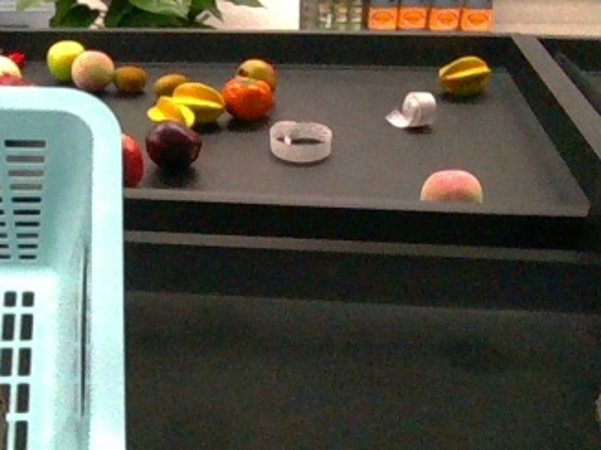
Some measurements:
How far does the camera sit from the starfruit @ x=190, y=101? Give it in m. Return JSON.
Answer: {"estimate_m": 1.2}
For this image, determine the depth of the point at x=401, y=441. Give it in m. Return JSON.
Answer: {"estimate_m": 0.7}
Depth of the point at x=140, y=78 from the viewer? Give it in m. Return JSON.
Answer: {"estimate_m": 1.4}
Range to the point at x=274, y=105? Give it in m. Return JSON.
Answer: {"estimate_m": 1.3}
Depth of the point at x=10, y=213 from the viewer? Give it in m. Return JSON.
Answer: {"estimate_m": 0.5}
